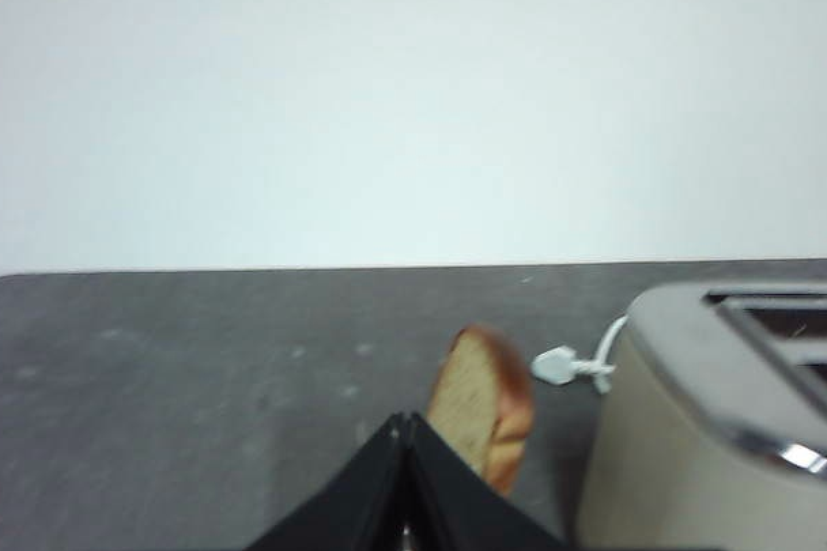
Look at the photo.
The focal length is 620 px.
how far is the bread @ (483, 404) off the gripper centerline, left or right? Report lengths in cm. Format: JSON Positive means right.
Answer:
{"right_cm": 4}
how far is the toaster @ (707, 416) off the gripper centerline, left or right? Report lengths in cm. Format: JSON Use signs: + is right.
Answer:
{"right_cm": 12}
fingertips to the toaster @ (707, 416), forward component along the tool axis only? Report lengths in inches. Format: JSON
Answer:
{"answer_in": 4}
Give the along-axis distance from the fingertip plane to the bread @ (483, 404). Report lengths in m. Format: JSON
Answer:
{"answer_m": 0.19}
